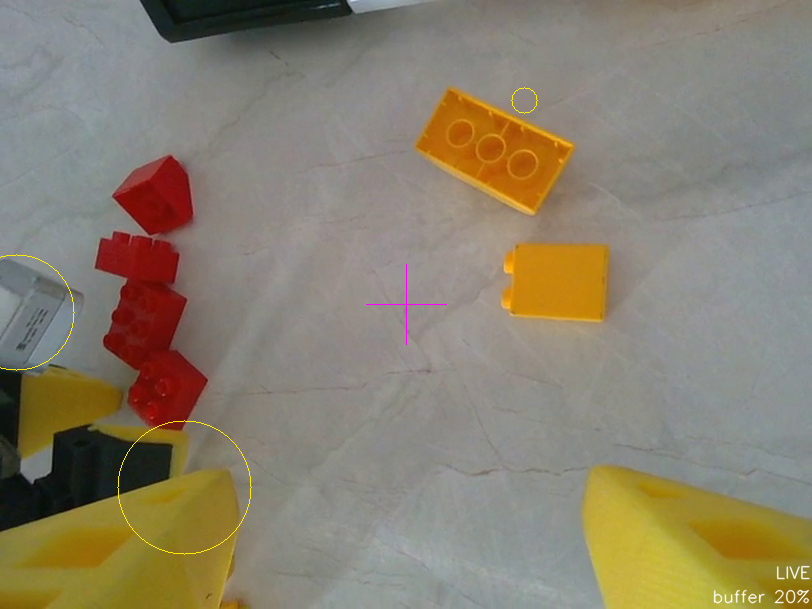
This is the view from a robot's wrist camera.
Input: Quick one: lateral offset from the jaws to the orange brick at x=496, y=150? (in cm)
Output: 4.0 centimeters to the right.
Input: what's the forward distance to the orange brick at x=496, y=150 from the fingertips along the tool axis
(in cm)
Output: Something like 15.6 centimeters.
